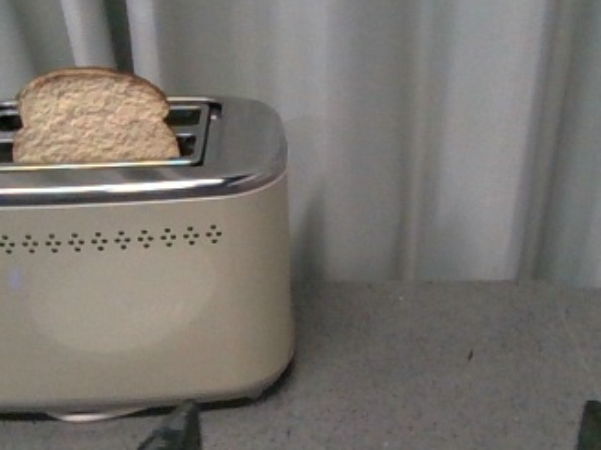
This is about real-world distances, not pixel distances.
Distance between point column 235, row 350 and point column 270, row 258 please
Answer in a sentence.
It comes to 2.6 inches.
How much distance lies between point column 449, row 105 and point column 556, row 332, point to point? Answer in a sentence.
It comes to 8.2 inches.
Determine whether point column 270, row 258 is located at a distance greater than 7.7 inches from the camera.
Yes.
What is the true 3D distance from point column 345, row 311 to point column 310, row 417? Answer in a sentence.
The distance is about 5.2 inches.
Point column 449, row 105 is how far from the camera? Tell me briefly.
Close to 24.4 inches.
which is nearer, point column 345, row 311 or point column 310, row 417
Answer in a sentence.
Point column 310, row 417 is nearer.
